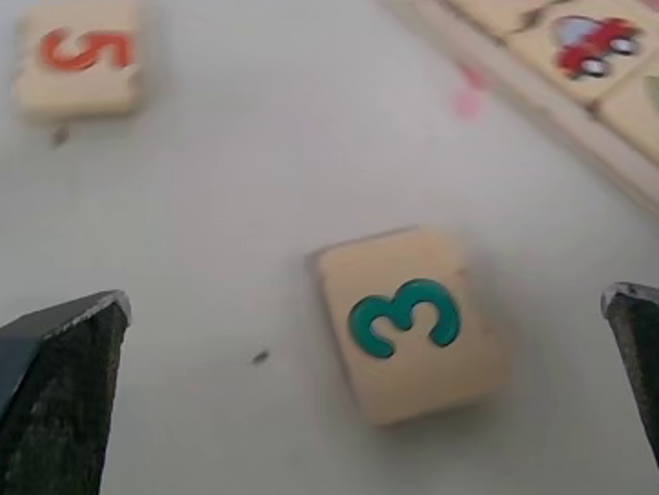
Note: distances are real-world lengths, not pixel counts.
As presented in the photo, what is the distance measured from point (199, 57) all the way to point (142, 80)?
15 millimetres

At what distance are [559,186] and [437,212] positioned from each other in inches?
1.17

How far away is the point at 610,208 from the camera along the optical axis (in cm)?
16.1

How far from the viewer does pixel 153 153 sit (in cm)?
15.5

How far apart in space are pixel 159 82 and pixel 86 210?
0.038 m

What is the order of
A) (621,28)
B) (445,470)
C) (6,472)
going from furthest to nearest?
(621,28)
(445,470)
(6,472)

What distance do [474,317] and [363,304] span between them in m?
0.022

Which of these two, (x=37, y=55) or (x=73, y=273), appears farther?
(x=37, y=55)

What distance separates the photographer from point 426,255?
146mm

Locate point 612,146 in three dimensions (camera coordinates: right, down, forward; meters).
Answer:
(0.065, -0.023, 0.166)

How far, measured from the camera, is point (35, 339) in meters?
0.073

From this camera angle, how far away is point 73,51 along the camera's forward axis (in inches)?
6.31

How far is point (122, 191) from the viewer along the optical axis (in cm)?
14.9

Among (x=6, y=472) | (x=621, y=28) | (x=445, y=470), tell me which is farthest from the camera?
(x=621, y=28)

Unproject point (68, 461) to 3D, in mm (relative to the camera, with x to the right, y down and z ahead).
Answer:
(-29, 23, 77)

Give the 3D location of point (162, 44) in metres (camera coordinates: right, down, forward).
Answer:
(-0.040, -0.049, 0.171)

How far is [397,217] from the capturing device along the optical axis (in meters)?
0.153

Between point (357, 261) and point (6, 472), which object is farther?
point (357, 261)

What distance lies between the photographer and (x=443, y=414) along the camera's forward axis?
0.437 ft

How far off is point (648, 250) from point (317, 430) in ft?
0.271

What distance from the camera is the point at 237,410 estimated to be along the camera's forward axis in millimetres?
129

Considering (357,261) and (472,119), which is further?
(472,119)

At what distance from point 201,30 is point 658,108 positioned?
11.2 cm
